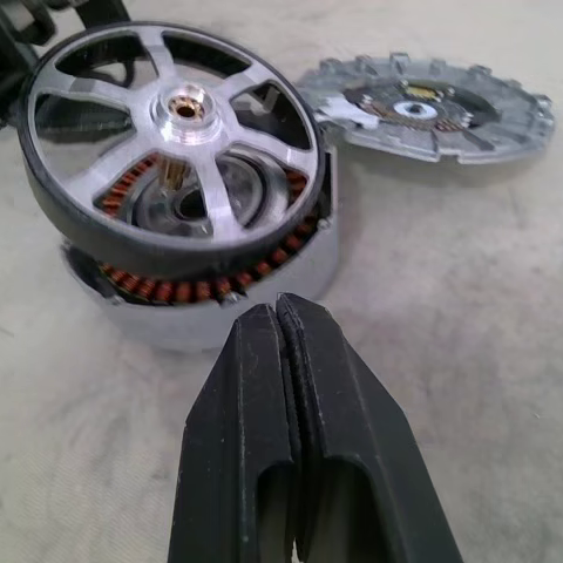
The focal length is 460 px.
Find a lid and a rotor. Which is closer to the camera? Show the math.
Lid: pixel (428, 109), depth ≈ 17.1 cm
Rotor: pixel (170, 148), depth ≈ 12.2 cm
Comparison: 12.2 < 17.1
Closer: rotor
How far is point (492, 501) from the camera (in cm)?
10.4
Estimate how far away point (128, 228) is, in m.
0.114
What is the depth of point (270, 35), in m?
0.244
